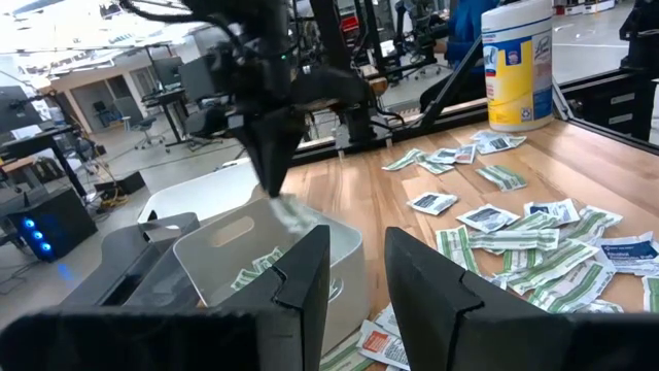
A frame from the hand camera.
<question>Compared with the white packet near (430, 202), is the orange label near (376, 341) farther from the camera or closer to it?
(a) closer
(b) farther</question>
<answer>a</answer>
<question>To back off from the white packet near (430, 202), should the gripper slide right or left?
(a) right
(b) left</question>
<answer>b</answer>
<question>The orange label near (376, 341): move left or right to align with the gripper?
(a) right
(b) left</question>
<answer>b</answer>
